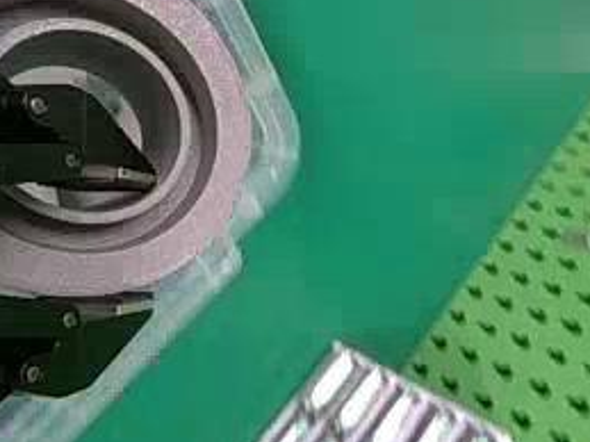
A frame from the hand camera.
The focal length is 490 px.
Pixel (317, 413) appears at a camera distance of 509 millimetres.
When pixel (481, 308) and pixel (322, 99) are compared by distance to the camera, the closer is pixel (322, 99).
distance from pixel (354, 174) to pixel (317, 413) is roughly 257 millimetres
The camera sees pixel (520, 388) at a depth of 582 millimetres.
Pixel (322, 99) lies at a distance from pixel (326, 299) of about 216 millimetres.
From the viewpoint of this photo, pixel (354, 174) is 533 millimetres away.
